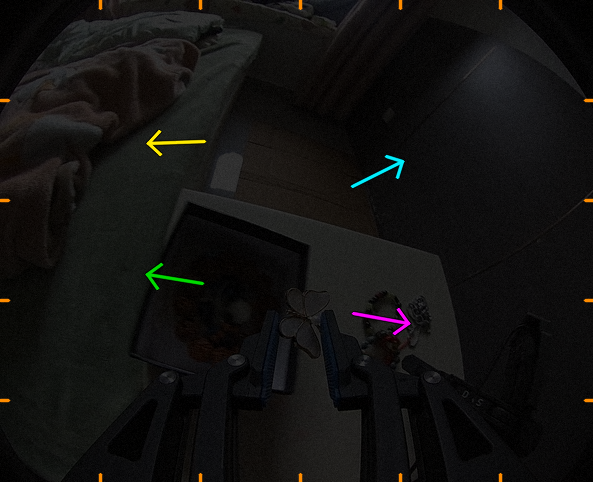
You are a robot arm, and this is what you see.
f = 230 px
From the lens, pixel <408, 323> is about 277 mm away.
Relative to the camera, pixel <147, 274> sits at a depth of 172 mm.
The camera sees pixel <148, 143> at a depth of 222 mm.
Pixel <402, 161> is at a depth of 954 mm.
